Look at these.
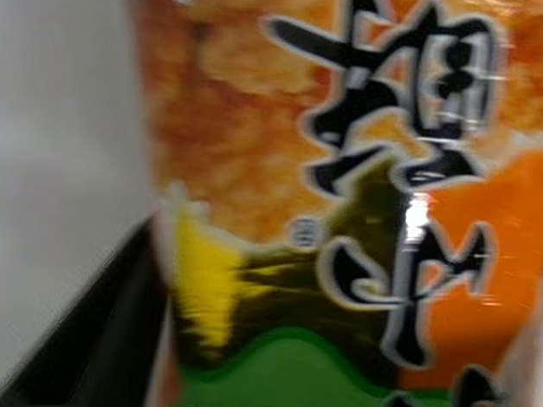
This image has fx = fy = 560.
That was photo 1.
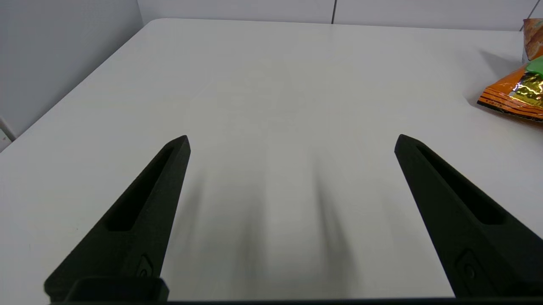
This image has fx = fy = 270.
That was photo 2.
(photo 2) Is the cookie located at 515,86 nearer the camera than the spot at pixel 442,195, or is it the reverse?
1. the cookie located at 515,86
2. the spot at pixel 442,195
2. the spot at pixel 442,195
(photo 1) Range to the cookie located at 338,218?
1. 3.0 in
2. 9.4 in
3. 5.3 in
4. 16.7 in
1. 3.0 in
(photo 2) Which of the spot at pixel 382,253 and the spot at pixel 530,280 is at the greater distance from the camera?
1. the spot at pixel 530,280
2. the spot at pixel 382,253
2. the spot at pixel 382,253
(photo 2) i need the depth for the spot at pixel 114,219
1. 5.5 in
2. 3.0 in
2. 3.0 in
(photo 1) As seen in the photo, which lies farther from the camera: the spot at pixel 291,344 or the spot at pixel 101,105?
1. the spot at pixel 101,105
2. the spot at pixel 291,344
1. the spot at pixel 101,105
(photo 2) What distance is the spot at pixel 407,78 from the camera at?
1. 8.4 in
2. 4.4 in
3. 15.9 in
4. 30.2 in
3. 15.9 in
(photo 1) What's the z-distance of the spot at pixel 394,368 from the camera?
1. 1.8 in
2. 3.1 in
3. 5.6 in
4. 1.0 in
2. 3.1 in
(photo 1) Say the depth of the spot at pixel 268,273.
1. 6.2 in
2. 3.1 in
2. 3.1 in
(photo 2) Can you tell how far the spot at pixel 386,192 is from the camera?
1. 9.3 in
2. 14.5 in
1. 9.3 in
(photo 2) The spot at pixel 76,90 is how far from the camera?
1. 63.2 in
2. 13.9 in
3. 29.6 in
2. 13.9 in
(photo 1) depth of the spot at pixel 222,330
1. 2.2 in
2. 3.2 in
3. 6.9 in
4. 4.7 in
2. 3.2 in
